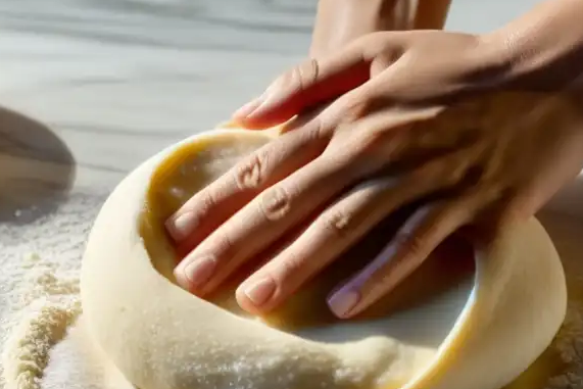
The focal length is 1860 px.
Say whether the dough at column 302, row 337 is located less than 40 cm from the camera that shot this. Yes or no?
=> No
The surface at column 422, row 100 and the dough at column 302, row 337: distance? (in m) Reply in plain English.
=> The real-world distance between the surface at column 422, row 100 and the dough at column 302, row 337 is approximately 0.120 m.
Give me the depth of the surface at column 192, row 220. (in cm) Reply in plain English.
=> The z-distance from the camera to the surface at column 192, row 220 is 82.7 cm.
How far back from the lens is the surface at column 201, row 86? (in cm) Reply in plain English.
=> The surface at column 201, row 86 lies at roughly 102.6 cm from the camera.
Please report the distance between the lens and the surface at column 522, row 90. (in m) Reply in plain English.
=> From where the picture was taken, the surface at column 522, row 90 is about 0.839 m away.
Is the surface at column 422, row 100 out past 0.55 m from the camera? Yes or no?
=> Yes
